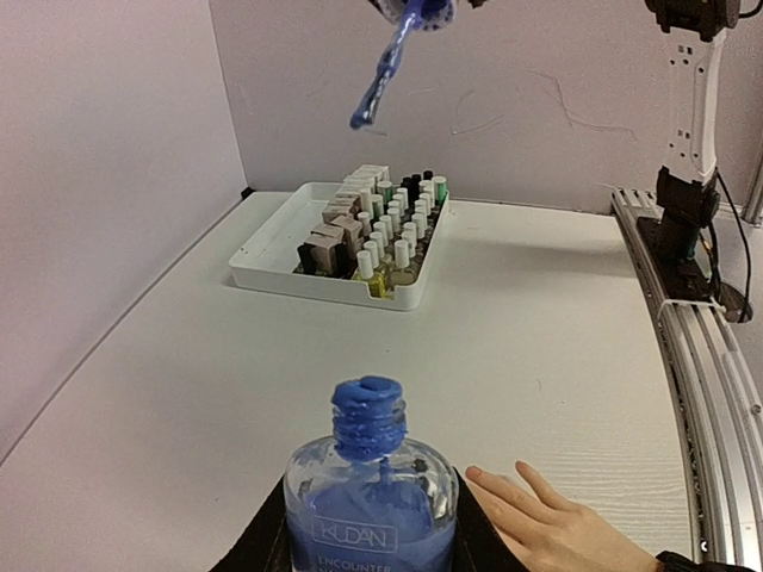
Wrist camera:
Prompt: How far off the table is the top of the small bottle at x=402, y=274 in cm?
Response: 6.7

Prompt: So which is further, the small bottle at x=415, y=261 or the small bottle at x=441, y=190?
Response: small bottle at x=441, y=190

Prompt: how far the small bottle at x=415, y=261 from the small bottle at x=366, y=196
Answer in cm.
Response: 12.3

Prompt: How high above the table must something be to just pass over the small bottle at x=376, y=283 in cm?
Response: 6.8

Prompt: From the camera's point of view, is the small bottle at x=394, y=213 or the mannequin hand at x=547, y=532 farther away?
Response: small bottle

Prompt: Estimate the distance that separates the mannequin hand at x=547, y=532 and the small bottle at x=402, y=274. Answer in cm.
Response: 33.4

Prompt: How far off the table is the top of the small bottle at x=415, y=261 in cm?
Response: 6.8

